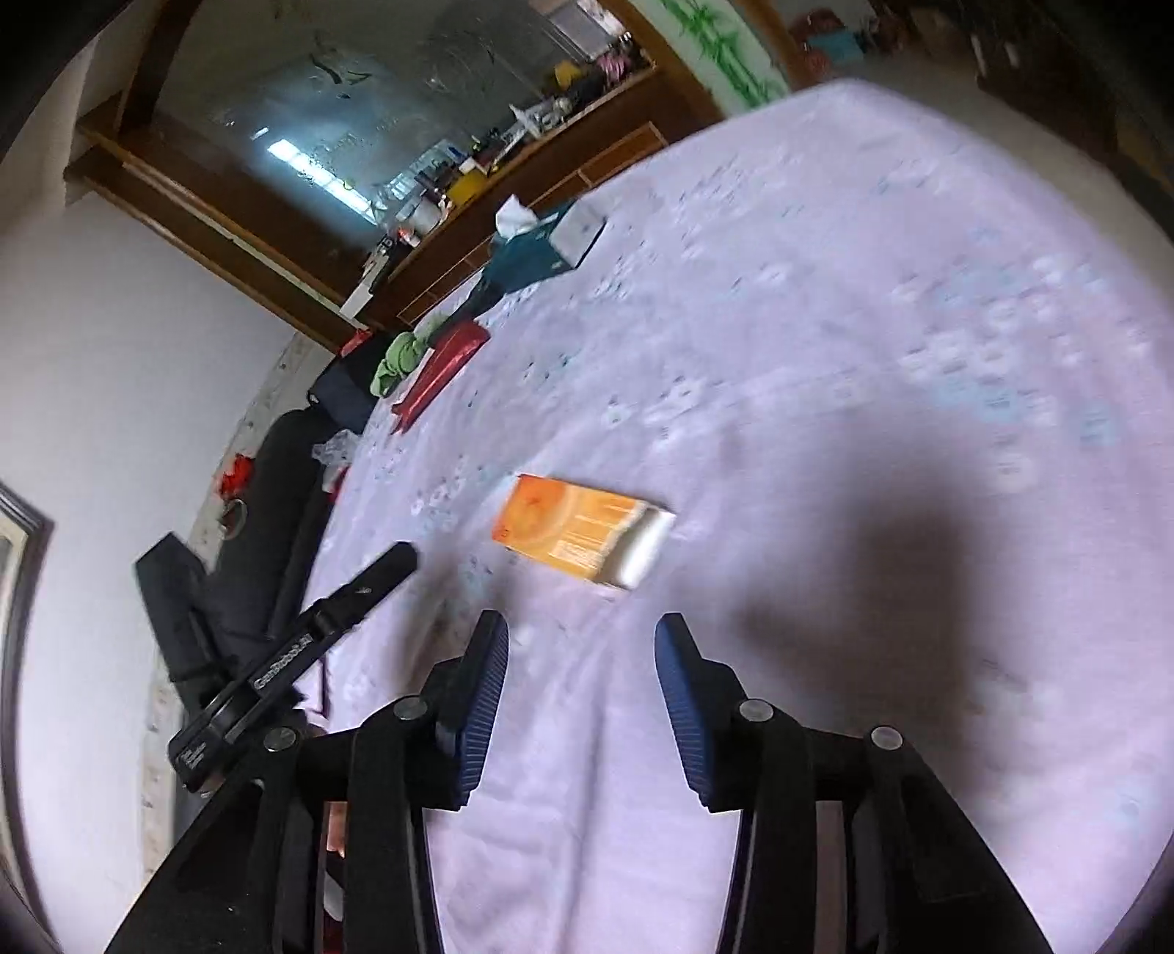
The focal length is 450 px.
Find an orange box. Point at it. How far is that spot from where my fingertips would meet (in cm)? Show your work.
Where the fingertips would meet: pixel (582, 631), depth ≈ 12.9 cm
Orange box: pixel (580, 536), depth ≈ 21.3 cm
Forward = object depth - fingertip depth = 21.3 - 12.9 = 8.4 cm
Right of the fingertips ≈ 0.0 cm
Down from the fingertips ≈ -2.2 cm
Straight-line distance = sqrt(forward^2 + right^2 + down^2) = sqrt(8.4^2 + 0.0^2 + (-2.2)^2) = 8.7 cm
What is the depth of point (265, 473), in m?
1.23
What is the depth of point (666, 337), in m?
0.28
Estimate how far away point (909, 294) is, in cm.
16.7
